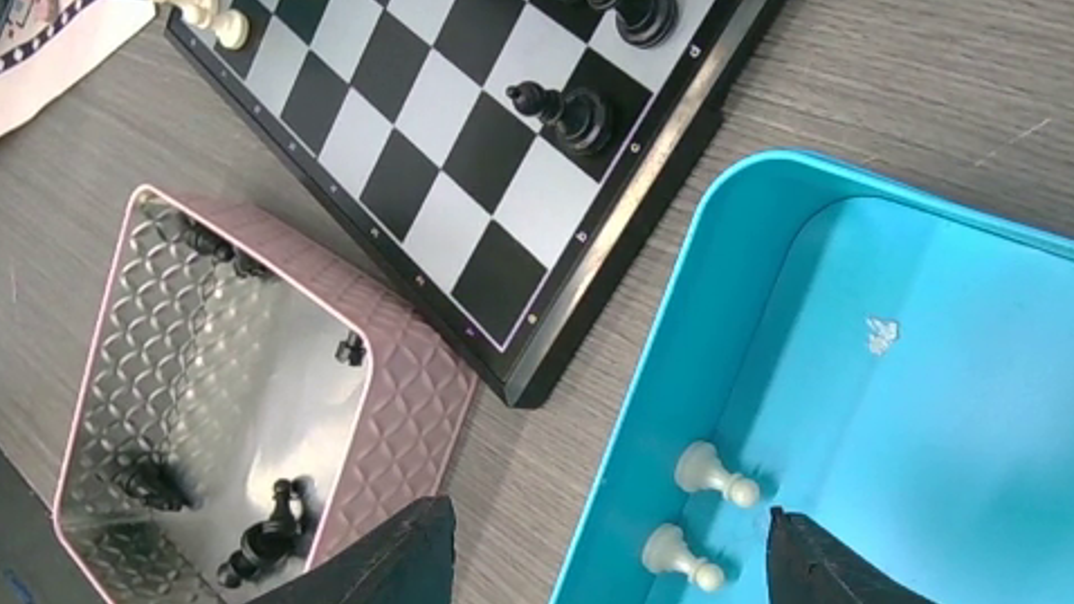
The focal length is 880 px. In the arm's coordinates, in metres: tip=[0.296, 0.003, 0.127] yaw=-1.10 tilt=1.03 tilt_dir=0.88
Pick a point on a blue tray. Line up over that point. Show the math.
Blue tray: pixel (926, 369)
Spot straight below the gripper: (835, 496)
Error right in the image ≈ 0.025 m
Error up in the image ≈ 0.034 m
Image right, in the arm's axes = (cos(yaw), sin(yaw)) = (cos(-1.10), sin(-1.10)) = (0.454, -0.891)
Image up, in the arm's axes = (-sin(yaw), cos(yaw)) = (0.891, 0.454)
Move = error right × image right + error up × image up = 0.025 × (0.454, -0.891) + 0.034 × (0.891, 0.454) = (0.042, -0.007) m
Target = tip + move = (0.296, 0.003) + (0.042, -0.007) = (0.338, -0.004) m
Length of the move = √(0.042² + (-0.007)²) = 0.043 m
Lined up before the move (within 0.02 m)? 0.043 ≥ 0.02, so no
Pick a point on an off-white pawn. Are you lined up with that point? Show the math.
Off-white pawn: pixel (702, 470)
Spot straight below the gripper: (835, 496)
Error right in the image ≈ -0.036 m
Error up in the image ≈ 0.006 m
Image right, in the arm's axes = (cos(yaw), sin(yaw)) = (cos(-1.10), sin(-1.10)) = (0.454, -0.891)
Image up, in the arm's axes = (-sin(yaw), cos(yaw)) = (0.891, 0.454)
Move = error right × image right + error up × image up = -0.036 × (0.454, -0.891) + 0.006 × (0.891, 0.454) = (-0.011, 0.035) m
Target = tip + move = (0.296, 0.003) + (-0.011, 0.035) = (0.285, 0.038) m
Length of the move = √((-0.011)² + 0.035²) = 0.037 m
Lined up (within 0.02 m)? 0.037 ≥ 0.02, so no
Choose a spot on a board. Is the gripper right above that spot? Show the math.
Board: pixel (398, 25)
Spot straight below the gripper: (835, 496)
Error right in the image ≈ -0.160 m
Error up in the image ≈ 0.167 m
Image right, in the arm's axes = (cos(yaw), sin(yaw)) = (cos(-1.10), sin(-1.10)) = (0.454, -0.891)
Image up, in the arm's axes = (-sin(yaw), cos(yaw)) = (0.891, 0.454)
Move = error right × image right + error up × image up = -0.160 × (0.454, -0.891) + 0.167 × (0.891, 0.454) = (0.076, 0.218) m
Target = tip + move = (0.296, 0.003) + (0.076, 0.218) = (0.372, 0.221) m
Length of the move = √(0.076² + 0.218²) = 0.231 m
Lined up (within 0.02 m)? 0.231 ≥ 0.02, so no
